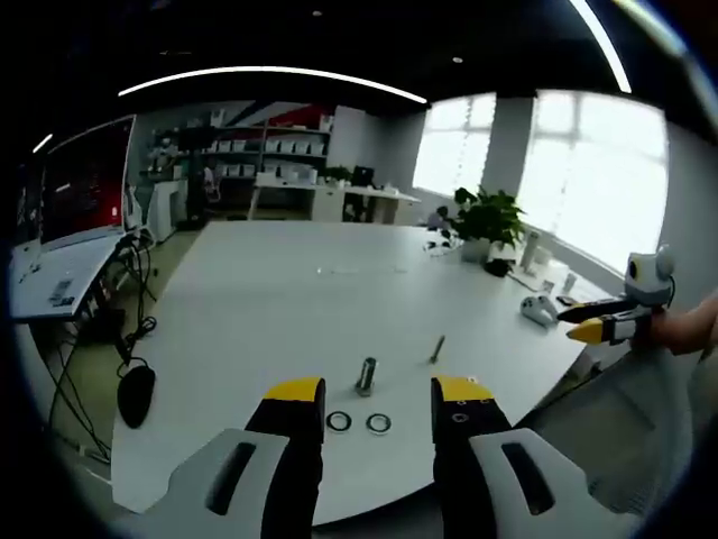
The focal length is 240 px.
Input: How long would a straight line from the spot at pixel (265, 236) to the spot at pixel (196, 165) be? Measure in centimeters. Digits only.
Output: 365.0
Input: Depth of the spot at pixel (259, 240) from the viewer? Measure in centimeters. Digits only.
Output: 84.0
Input: If I'm looking through this camera, how far away is the spot at pixel (484, 249)? Measure in centimeters. Digits only.
Output: 103.8
